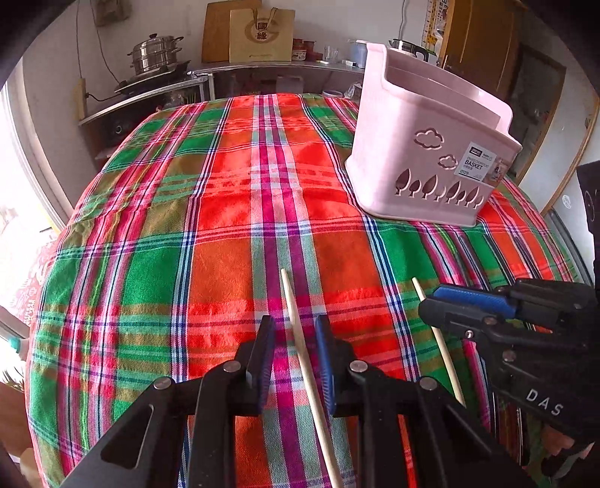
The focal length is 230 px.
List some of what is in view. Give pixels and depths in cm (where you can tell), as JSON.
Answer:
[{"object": "pink divided chopstick basket", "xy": [423, 149], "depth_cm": 13.5}, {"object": "light wooden chopstick", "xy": [300, 338], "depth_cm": 12.3}, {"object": "brown paper bag", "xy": [260, 36]}, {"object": "steel steamer pot", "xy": [155, 56]}]

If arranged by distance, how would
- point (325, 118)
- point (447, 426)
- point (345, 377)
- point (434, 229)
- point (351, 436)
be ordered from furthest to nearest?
point (325, 118), point (434, 229), point (351, 436), point (345, 377), point (447, 426)

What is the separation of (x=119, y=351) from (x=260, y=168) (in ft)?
0.64

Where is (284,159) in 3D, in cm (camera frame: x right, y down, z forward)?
(-1.3, -10.6, 22.1)

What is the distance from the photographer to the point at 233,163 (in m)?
0.21

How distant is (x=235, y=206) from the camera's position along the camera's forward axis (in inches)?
6.89

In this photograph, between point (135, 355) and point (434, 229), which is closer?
point (135, 355)

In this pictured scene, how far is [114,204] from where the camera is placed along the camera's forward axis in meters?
0.17

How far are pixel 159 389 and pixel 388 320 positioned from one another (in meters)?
0.13

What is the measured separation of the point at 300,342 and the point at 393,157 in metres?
0.14

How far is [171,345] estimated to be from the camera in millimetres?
114

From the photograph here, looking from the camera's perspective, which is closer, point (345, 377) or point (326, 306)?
point (345, 377)

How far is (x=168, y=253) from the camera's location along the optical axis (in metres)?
0.15

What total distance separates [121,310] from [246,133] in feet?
0.82

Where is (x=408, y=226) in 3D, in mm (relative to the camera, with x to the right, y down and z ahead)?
(94, -31, 179)

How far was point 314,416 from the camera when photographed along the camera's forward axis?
0.10 meters

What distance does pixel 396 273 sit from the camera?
0.15 metres

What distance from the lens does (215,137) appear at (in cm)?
25.4
